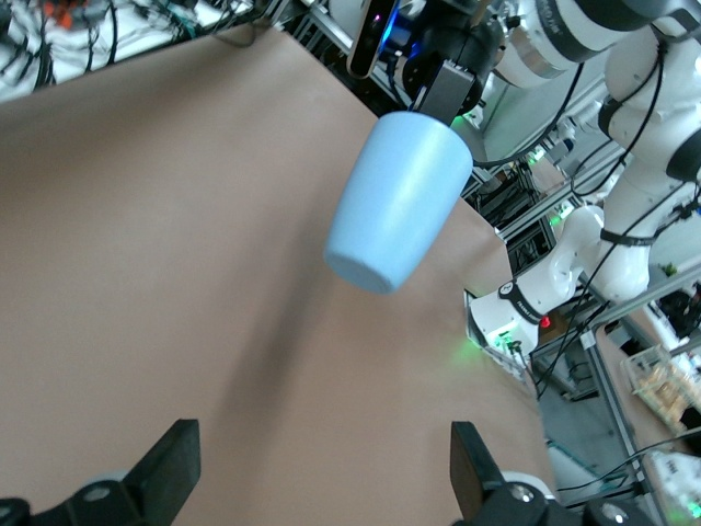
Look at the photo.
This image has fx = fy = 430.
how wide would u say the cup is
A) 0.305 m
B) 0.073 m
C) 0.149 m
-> B
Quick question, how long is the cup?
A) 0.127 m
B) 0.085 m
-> A
